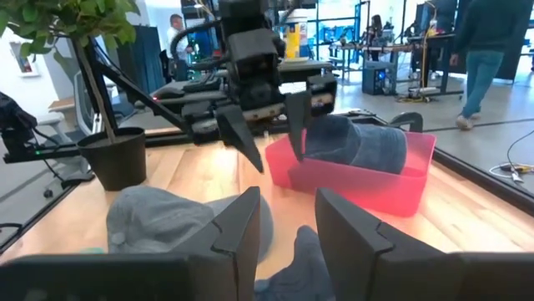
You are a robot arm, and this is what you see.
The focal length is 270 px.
Would the blue denim hat at (368,146) get closer to the centre if the camera's view shifted right?
(a) yes
(b) no

a

If the robot clears objects from left to right in the image, which does it pick first, the grey hat at (154,218) or the blue denim hat at (368,146)?
(a) the grey hat
(b) the blue denim hat

a

